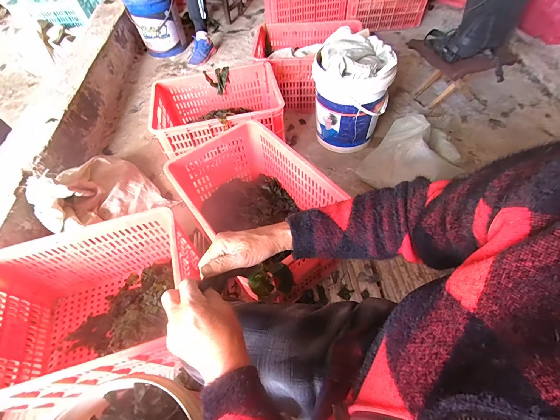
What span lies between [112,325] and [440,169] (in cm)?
124.8

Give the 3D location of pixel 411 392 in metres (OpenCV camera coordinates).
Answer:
(0.111, 0.155, 0.241)

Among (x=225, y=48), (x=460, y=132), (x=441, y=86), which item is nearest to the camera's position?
(x=460, y=132)

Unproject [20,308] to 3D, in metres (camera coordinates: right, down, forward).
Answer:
(-0.747, 0.283, 0.818)

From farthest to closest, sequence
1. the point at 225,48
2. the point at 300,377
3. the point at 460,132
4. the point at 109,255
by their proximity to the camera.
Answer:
the point at 225,48 > the point at 460,132 > the point at 109,255 > the point at 300,377

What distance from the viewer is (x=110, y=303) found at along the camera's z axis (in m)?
0.92

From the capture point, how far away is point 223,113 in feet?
4.39

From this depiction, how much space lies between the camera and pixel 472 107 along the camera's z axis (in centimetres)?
150.8

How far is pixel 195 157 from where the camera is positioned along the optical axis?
37.95 inches

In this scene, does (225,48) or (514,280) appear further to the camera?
(225,48)

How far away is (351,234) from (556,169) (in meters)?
0.24

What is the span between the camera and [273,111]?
1.11 meters

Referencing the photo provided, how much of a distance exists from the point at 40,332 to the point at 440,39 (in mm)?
1986

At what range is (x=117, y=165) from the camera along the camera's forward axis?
4.126 ft

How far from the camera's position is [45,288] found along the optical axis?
885 millimetres

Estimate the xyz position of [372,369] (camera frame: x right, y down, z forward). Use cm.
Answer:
(9.6, 16.6, 29.6)

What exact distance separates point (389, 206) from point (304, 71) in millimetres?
1225

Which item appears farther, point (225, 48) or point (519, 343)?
point (225, 48)

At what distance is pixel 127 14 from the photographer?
193.4cm

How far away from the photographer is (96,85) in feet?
5.17

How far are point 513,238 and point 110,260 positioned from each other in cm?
99.1

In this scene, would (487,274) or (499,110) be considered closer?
(487,274)

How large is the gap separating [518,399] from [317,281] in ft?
2.57
